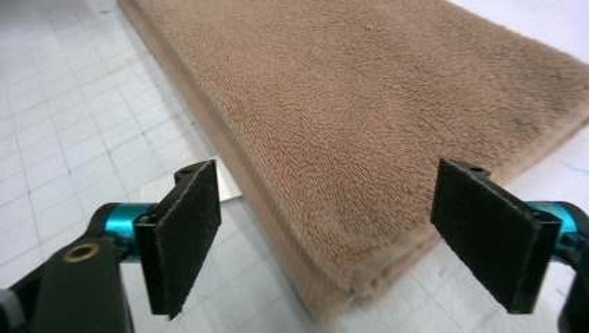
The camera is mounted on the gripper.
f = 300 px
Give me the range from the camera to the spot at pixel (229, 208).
About 6.4in from the camera.
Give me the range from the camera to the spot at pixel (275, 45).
About 8.6in from the camera.
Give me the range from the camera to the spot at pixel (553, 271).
About 5.2in from the camera.
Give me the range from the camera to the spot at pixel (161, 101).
About 8.4in from the camera.
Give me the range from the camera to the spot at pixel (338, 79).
About 7.6in from the camera.
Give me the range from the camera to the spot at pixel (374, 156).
About 6.2in from the camera.
